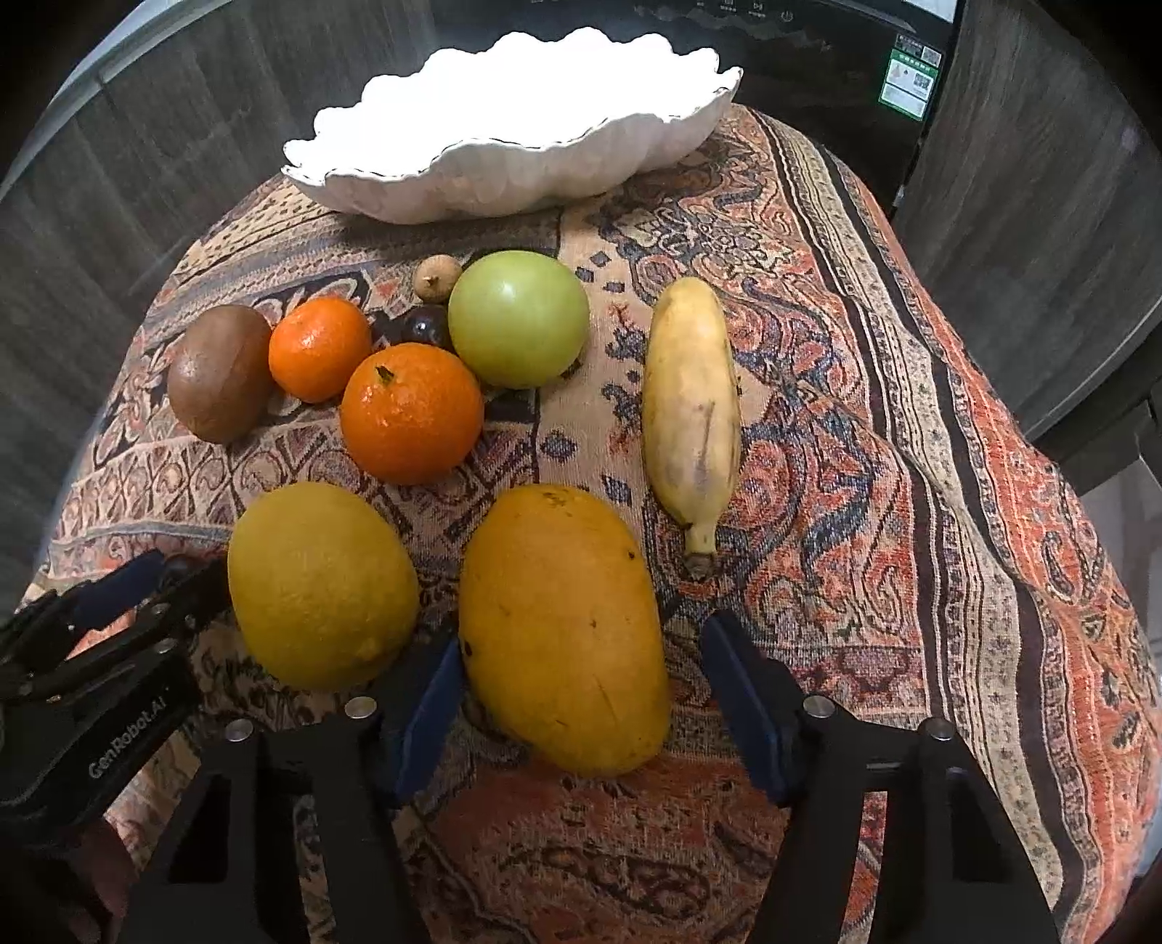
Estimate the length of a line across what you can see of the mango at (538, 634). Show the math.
Actual size ≈ 4.7 cm
Edge pixels: (460, 646), (659, 618)
Size in pixels = √((659 - 460)² + (646 - 618)²) = 201 px
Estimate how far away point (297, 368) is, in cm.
14.2
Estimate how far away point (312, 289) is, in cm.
19.8
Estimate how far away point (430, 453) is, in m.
0.127
